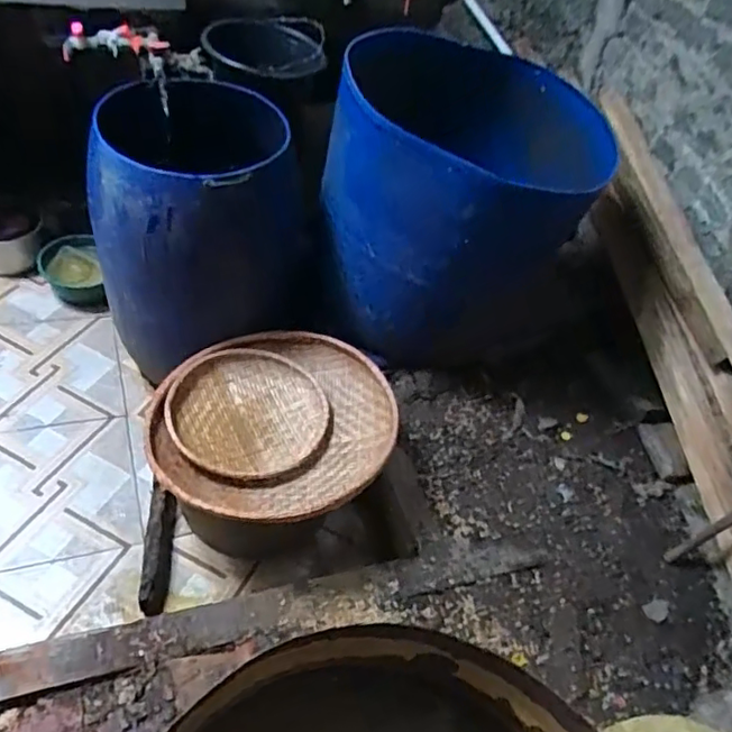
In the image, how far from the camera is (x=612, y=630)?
4.708 ft

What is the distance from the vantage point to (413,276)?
1.519m

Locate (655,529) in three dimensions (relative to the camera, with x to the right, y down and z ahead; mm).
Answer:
(709, 402, 1591)

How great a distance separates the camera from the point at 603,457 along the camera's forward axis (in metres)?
1.740

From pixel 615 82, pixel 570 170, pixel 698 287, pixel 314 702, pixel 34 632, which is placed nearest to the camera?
pixel 314 702

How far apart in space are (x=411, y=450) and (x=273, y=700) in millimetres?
862

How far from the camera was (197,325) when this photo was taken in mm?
1684

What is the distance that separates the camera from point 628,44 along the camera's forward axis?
1860 millimetres

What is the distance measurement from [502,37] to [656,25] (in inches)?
20.51

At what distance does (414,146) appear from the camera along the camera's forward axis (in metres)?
1.356

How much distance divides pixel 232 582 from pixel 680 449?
1172 millimetres

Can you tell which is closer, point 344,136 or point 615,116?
point 344,136

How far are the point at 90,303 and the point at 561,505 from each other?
1.509 metres

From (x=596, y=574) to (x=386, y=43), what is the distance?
1.324 meters

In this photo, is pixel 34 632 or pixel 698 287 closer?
pixel 34 632

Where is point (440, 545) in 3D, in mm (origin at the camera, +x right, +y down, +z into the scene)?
(174, 420, 1498)

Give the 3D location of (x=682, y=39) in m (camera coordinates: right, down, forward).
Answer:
(0.804, -0.830, 1.708)

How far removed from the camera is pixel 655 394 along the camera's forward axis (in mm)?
1804

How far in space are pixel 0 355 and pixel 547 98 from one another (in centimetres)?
164.2

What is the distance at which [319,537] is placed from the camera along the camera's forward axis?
5.153ft

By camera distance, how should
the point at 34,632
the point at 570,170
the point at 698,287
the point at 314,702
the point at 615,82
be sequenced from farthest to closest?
1. the point at 615,82
2. the point at 698,287
3. the point at 570,170
4. the point at 34,632
5. the point at 314,702

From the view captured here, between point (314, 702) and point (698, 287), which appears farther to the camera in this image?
point (698, 287)

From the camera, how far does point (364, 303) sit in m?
1.645
